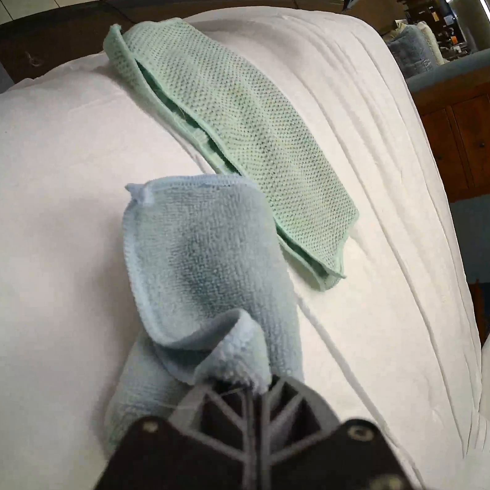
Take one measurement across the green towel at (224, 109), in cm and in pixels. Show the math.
Real span ≈ 27.0 cm
Opposite edges: (141, 22), (347, 238)
Span in the image = √((347 - 141)² + (238 - 22)²) = 298 px
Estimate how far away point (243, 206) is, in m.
0.136
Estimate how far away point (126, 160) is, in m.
0.166
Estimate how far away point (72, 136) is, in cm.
15.0
